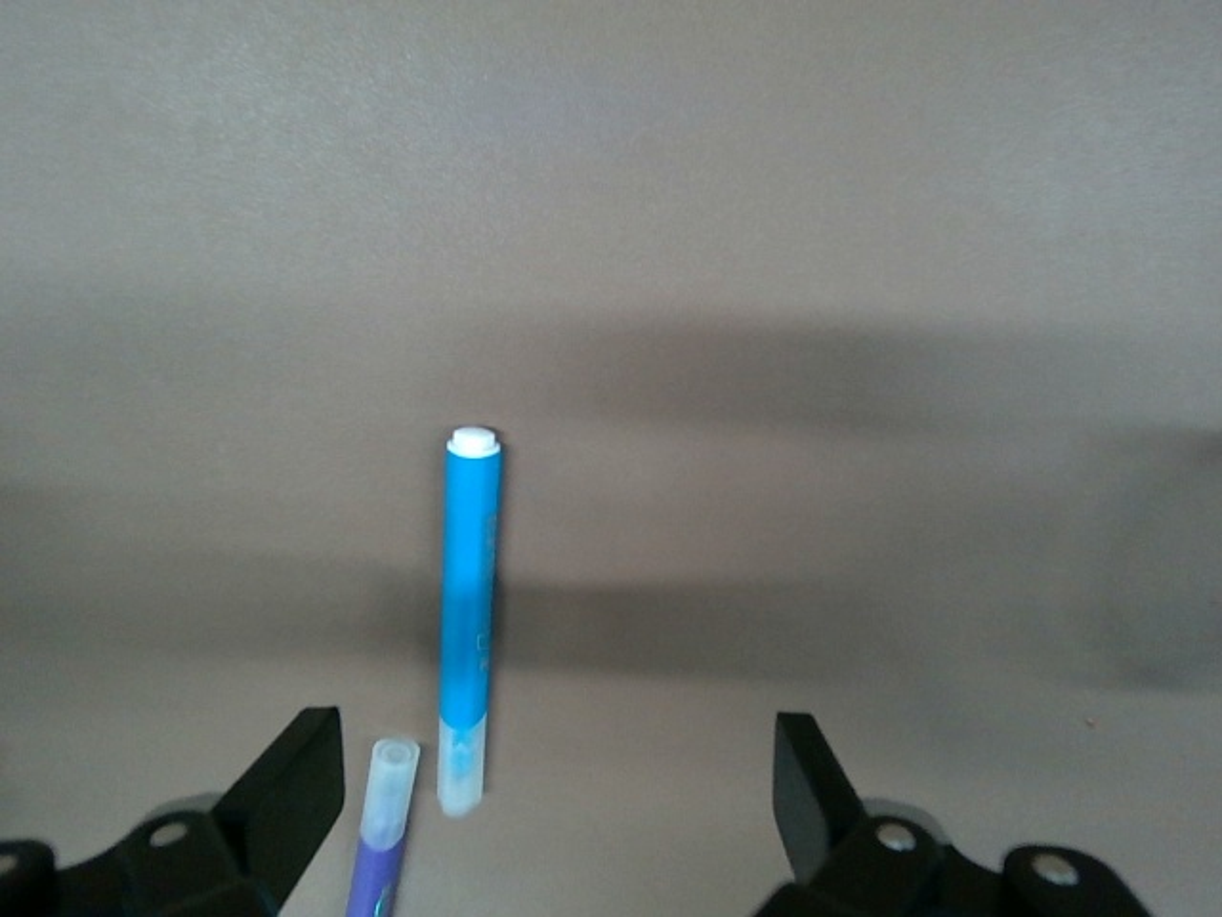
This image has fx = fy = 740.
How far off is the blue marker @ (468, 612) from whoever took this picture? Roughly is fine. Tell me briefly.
The blue marker @ (468, 612) appears at a camera distance of 22 centimeters.
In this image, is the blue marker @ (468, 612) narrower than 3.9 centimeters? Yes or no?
Yes
